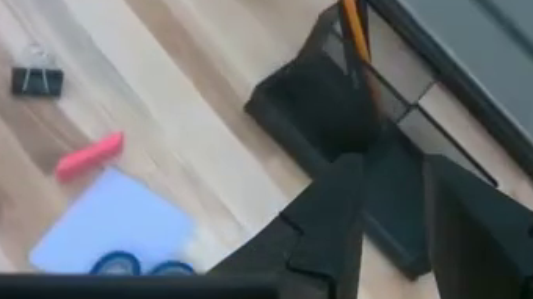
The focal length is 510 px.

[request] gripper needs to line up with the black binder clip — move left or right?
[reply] Left
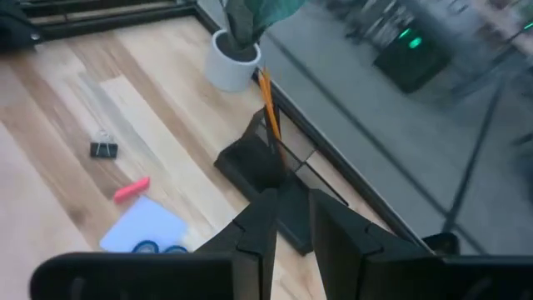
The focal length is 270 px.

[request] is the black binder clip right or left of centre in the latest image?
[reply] Left
